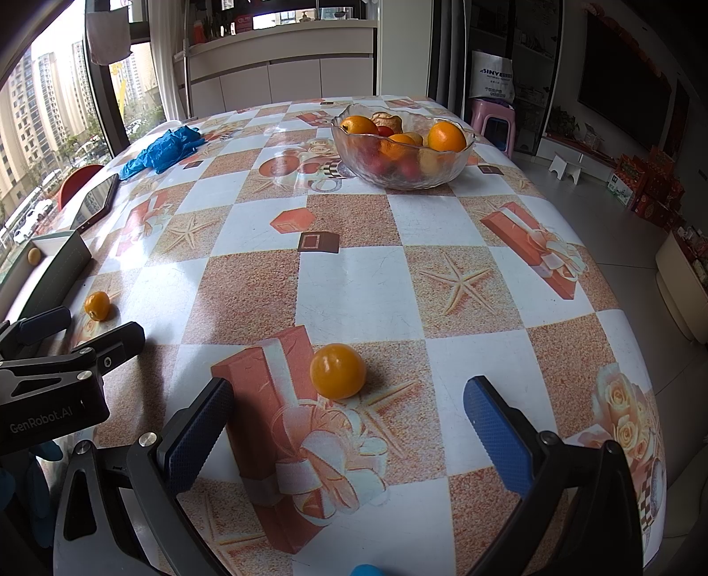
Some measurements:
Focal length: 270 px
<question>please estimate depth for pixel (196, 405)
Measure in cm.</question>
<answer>7.9 cm</answer>
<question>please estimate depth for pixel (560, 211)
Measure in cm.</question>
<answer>128.4 cm</answer>
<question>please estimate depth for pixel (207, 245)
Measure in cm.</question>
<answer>17.3 cm</answer>
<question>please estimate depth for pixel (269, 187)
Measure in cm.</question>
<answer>22.1 cm</answer>
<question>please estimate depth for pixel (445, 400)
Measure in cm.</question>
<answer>10.8 cm</answer>
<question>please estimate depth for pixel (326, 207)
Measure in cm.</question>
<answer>19.8 cm</answer>
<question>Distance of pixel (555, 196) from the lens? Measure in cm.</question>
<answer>141.7 cm</answer>
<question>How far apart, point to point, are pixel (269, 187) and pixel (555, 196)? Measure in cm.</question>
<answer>196.7 cm</answer>
